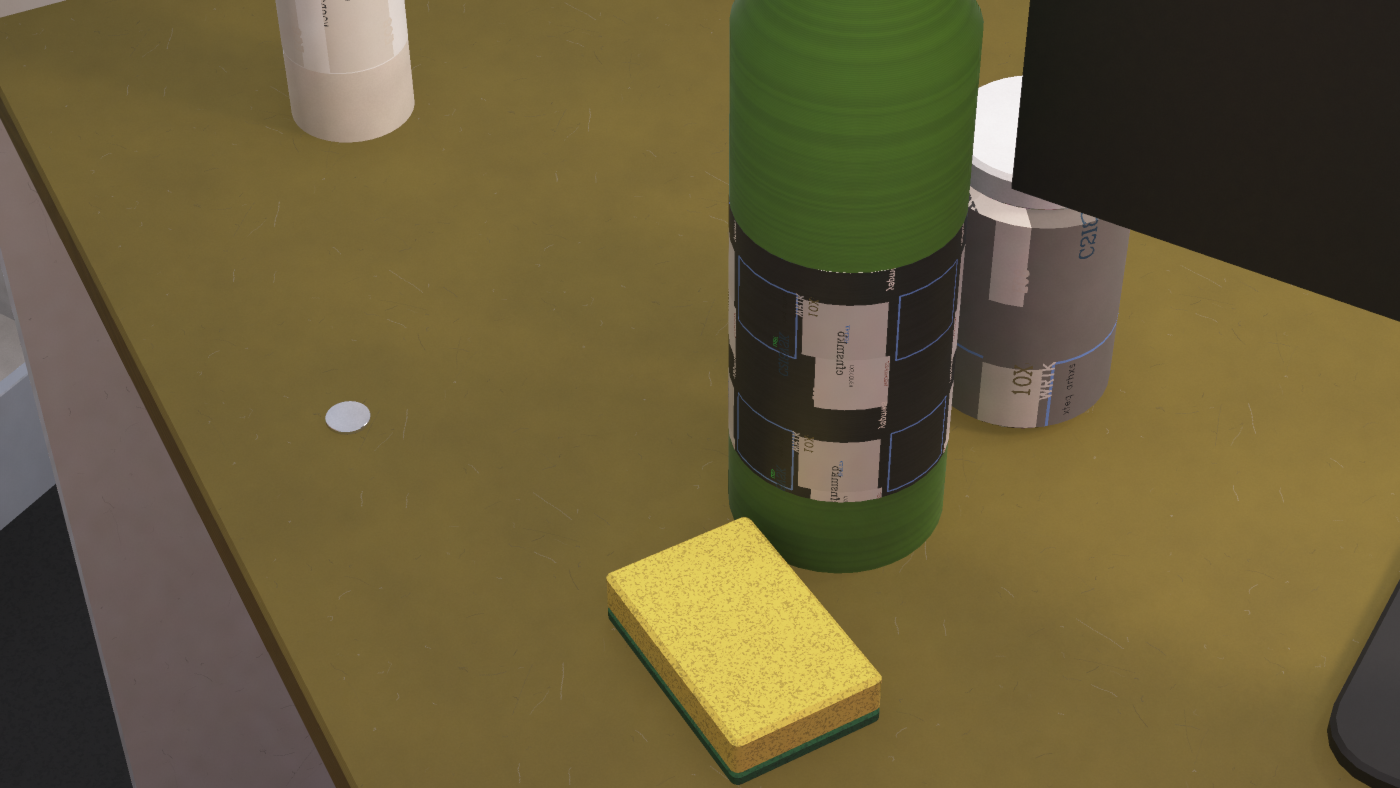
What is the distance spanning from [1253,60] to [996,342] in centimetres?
20.4

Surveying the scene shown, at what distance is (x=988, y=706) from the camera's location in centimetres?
94.0

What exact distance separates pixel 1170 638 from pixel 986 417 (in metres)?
0.132

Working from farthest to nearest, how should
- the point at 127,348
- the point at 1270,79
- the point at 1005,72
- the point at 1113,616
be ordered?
the point at 1005,72, the point at 127,348, the point at 1113,616, the point at 1270,79

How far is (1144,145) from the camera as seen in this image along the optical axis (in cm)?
89.1

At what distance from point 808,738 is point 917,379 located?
0.139 metres

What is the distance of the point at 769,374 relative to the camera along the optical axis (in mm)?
933

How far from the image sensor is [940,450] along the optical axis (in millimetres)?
977

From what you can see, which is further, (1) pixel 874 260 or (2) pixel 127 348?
(2) pixel 127 348

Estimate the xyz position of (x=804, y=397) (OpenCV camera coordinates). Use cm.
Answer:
(3.9, 0.1, 93.0)

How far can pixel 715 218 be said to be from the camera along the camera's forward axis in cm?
115.7

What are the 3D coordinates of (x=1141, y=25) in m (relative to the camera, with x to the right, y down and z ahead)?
(0.152, -0.127, 0.860)

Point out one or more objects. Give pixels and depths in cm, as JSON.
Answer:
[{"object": "coin", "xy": [348, 417], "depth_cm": 105.6}]

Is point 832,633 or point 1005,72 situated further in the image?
point 1005,72

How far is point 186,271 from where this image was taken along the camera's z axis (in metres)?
1.130

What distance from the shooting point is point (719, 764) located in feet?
3.008

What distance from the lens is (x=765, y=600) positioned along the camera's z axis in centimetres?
94.6

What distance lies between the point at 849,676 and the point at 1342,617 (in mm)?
203
